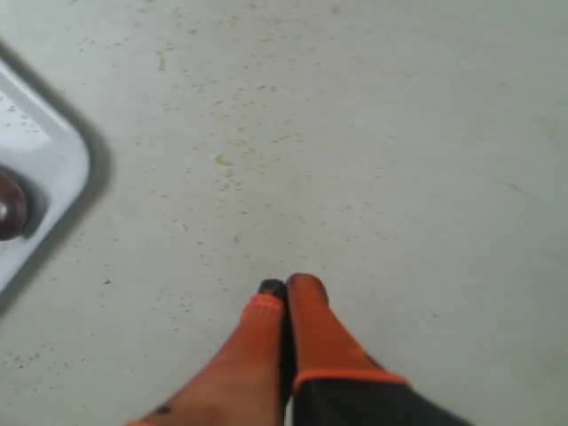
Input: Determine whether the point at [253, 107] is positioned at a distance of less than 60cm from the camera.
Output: Yes.
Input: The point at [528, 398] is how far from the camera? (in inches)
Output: 11.3in.
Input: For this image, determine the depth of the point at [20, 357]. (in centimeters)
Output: 32.7cm.
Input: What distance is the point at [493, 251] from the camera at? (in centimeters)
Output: 27.2cm.
